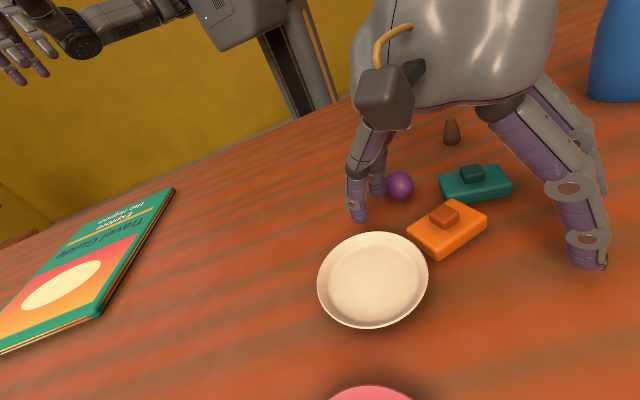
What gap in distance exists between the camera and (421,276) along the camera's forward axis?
0.707 ft

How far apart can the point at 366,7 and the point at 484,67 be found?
3.575m

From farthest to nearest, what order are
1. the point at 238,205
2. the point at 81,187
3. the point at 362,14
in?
the point at 81,187 > the point at 362,14 > the point at 238,205

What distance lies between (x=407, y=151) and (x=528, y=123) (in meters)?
0.265

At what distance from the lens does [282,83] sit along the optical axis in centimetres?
108.7

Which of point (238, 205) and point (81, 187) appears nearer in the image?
point (238, 205)

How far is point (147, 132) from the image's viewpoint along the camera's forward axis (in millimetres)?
3313

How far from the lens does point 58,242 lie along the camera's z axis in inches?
26.11

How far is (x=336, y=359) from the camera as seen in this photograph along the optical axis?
0.664 ft

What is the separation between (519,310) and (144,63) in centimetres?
382.4

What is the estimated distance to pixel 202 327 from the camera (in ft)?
0.905

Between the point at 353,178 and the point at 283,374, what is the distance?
0.569 ft

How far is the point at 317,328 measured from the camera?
0.747 ft

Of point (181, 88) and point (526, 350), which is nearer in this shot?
point (526, 350)

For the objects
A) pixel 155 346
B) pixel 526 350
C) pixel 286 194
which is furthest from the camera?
pixel 286 194

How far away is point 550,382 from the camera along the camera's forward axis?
15.0cm

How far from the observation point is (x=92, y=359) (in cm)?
29.9

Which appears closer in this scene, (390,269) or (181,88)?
(390,269)

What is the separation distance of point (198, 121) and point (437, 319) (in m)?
3.721

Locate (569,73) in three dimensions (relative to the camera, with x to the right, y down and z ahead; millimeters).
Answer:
(383, -194, 396)

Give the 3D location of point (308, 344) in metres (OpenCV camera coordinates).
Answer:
(-0.010, 0.123, 0.220)

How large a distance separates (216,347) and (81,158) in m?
4.384

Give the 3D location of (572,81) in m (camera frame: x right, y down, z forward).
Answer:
(0.369, -0.173, 0.376)
